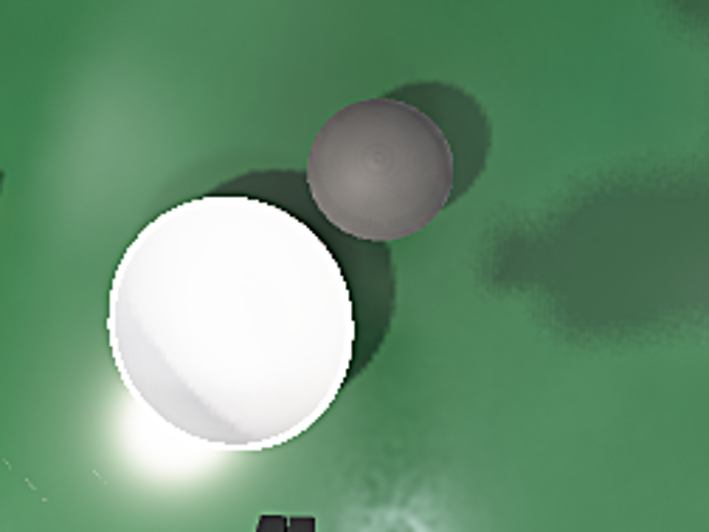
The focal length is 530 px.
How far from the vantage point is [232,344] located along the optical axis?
0.792ft

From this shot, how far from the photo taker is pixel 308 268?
22.8 cm

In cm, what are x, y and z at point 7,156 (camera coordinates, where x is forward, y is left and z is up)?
(25.0, 19.1, 7.0)

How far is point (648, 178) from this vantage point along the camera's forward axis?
8.93 inches

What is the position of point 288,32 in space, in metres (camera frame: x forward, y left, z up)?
(0.236, 0.030, 0.112)

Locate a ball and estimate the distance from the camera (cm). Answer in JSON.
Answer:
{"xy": [381, 170], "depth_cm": 18.0}

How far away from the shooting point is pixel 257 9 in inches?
9.31

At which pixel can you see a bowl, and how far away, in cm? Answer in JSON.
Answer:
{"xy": [232, 325], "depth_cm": 24.1}

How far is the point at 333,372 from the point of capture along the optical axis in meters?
0.216

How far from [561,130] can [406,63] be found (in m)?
0.076

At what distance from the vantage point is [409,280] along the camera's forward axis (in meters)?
0.238

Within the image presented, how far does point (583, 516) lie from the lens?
0.237 m

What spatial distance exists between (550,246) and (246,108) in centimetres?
15.3

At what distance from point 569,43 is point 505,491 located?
8.70 inches

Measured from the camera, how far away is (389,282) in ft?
0.783
